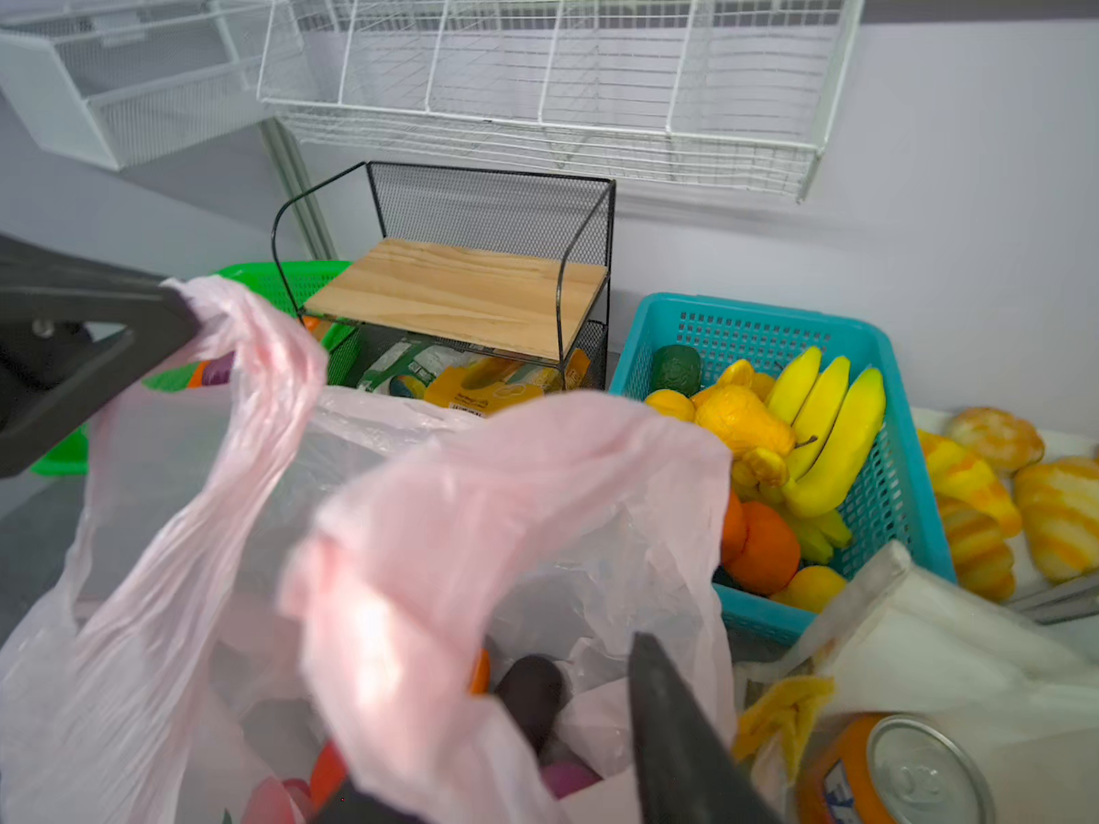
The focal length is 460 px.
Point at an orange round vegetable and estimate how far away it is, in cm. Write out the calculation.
Position in the image: (764, 568)
Endpoints: (744, 544), (799, 560)
Size in the image = sqrt((799 - 744)^2 + (560 - 544)^2) = 57 px
Actual size: about 4.9 cm
Distance = focal length * actual size / size in the image = 460 * 4.9 / 57 = 39.5 cm
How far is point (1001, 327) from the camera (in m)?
0.48
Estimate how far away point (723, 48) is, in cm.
43.4
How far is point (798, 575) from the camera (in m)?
0.38
